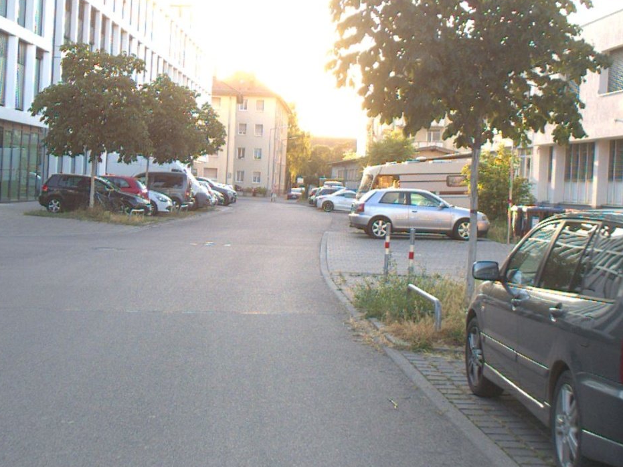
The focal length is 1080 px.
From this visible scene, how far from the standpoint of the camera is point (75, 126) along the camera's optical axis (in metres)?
35.8

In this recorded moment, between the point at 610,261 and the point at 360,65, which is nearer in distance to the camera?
the point at 610,261

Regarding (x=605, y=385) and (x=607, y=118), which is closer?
(x=605, y=385)

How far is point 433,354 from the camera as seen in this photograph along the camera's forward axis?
10590mm

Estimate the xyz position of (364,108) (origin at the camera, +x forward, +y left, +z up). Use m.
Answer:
(11.75, -0.57, 1.30)

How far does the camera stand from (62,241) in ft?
89.1

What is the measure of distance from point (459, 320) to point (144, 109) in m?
28.3

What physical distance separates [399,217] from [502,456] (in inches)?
1010

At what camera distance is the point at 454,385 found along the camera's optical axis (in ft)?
29.3

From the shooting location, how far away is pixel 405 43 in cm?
1142

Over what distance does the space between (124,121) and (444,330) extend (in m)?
27.1

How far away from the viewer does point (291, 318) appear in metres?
13.2

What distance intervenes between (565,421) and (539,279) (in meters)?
1.66

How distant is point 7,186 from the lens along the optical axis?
54.9 m

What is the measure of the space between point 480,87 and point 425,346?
2.69m

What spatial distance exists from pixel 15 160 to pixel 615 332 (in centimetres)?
5219

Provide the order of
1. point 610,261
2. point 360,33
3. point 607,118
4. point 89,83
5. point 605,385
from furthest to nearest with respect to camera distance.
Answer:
point 607,118 > point 89,83 > point 360,33 > point 610,261 > point 605,385

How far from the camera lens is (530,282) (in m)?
7.90

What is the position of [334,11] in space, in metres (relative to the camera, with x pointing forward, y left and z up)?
(11.72, -0.24, 2.30)

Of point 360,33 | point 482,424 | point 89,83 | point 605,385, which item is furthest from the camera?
point 89,83

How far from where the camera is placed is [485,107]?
11.8 metres

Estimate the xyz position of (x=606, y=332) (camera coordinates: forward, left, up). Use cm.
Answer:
(548, -145, -46)
